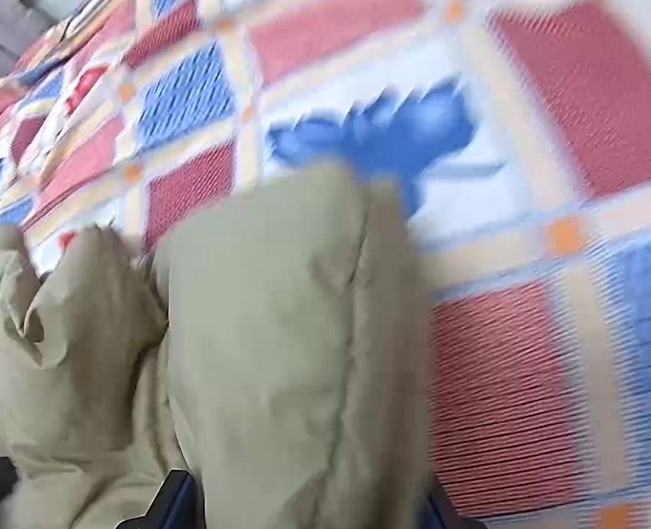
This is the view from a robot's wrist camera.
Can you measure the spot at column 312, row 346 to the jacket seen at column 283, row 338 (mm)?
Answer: approximately 8 millimetres
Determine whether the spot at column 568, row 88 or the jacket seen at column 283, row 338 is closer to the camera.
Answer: the jacket seen at column 283, row 338
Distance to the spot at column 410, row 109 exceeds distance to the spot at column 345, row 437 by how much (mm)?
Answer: approximately 149 millimetres
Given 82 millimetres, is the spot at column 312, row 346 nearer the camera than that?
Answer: no
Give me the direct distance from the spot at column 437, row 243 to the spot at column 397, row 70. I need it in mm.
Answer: approximately 129 millimetres
